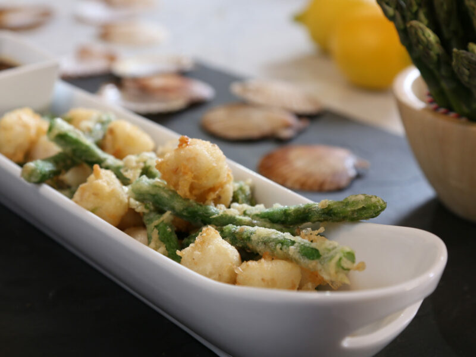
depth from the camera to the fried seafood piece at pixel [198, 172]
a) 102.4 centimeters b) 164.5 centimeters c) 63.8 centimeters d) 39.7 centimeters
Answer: d)
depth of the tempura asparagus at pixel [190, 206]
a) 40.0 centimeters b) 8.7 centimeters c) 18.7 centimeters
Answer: a)
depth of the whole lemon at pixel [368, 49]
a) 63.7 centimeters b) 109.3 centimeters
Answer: a)
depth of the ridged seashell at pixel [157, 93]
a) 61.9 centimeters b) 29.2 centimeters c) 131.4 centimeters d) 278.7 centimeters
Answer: a)
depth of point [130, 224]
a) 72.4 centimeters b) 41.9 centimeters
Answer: b)
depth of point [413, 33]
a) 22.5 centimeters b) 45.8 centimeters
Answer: b)
